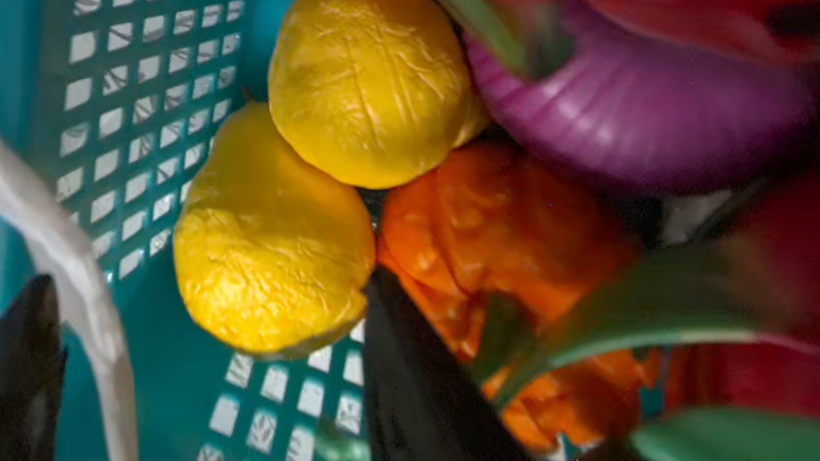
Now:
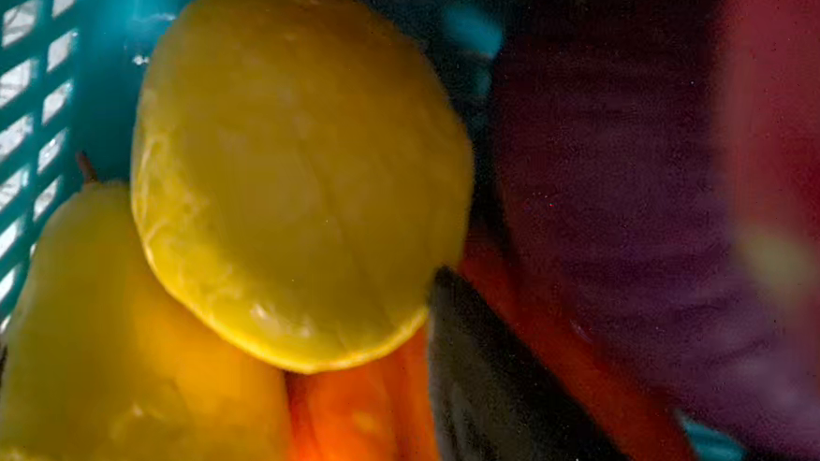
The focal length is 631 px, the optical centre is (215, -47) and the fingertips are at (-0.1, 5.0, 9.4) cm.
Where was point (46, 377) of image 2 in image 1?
[225, 176]
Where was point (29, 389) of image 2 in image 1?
[215, 182]
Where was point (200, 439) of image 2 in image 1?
[314, 209]
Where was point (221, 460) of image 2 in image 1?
[326, 222]
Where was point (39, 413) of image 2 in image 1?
[221, 192]
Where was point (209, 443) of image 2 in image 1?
[319, 212]
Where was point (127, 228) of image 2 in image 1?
[268, 121]
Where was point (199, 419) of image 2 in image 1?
[313, 201]
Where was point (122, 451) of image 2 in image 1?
[271, 208]
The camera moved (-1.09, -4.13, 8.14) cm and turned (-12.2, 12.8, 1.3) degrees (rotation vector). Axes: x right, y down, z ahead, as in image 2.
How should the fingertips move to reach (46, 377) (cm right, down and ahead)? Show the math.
Same point in image 1: (225, 176)
Lens distortion: small
Without the rotation = (225, 176) rotated by (12.2, -12.8, -1.3) degrees = (88, 37)
Disparity in y = 37 - 377 = -340 px
Pixels from centre = 37 - (-47) = 84 px
Depth = (focal length × move down - pixels from centre × move ahead) / disparity = (631 × (-4.13) - 84 × 8.14) / (-340) = (-2606.03 - 683.76) / (-340) = -3289.79 / (-340) = 9.7 cm
Right of the camera ≈ -2.6 cm
Down from the camera ≈ 6.1 cm
From the fingertips = (right, down, depth) - fingertips = (-2.6, 6.1, 9.7) - (-0.1, 5.0, 9.4) = (-2.5, 1.1, 0.3) cm
Between the fingers? maybe
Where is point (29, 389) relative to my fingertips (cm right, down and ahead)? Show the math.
Same point in image 1: (215, 182)
Lens distortion: small
Without the rotation = (215, 182) rotated by (12.2, -12.8, -1.3) degrees = (79, 43)
Disparity in y = 43 - 389 = -346 px
Pixels from centre = 43 - (-47) = 90 px
Depth = (focal length × move down - pixels from centre × move ahead) / disparity = (631 × (-4.13) - 90 × 8.14) / (-346) = (-2606.03 - 732.6) / (-346) = -3338.63 / (-346) = 9.6 cm
Right of the camera ≈ -2.8 cm
Down from the camera ≈ 6.3 cm
From the fingertips = (right, down, depth) - fingertips = (-2.8, 6.3, 9.6) - (-0.1, 5.0, 9.4) = (-2.7, 1.3, 0.2) cm
Between the fingers? maybe
